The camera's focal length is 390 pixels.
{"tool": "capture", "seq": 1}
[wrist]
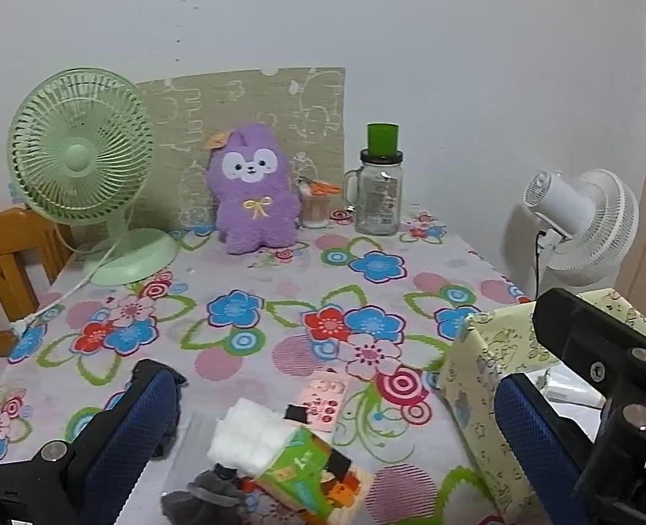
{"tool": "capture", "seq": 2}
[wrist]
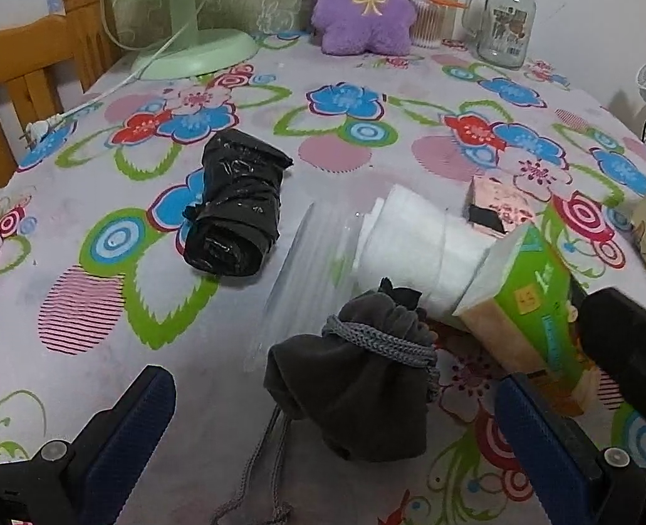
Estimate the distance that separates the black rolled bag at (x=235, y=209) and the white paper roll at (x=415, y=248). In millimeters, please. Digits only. 85
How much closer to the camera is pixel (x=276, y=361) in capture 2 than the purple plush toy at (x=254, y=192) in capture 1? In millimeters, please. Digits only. 471
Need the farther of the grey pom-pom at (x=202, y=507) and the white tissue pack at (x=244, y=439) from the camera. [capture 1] white tissue pack
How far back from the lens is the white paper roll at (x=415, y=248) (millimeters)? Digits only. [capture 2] 163
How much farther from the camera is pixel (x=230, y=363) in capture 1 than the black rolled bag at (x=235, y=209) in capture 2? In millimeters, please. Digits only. 215
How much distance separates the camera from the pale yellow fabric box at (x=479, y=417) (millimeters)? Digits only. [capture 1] 264
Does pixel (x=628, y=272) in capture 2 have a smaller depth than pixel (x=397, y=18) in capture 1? yes
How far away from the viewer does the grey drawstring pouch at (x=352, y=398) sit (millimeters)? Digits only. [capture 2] 115
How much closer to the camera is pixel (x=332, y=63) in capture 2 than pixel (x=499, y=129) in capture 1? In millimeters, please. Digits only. 357
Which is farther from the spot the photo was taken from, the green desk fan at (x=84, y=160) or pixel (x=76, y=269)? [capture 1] pixel (x=76, y=269)
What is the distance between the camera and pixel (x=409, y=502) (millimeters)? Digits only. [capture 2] 120
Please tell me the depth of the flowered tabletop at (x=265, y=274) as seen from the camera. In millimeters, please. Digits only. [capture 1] 553
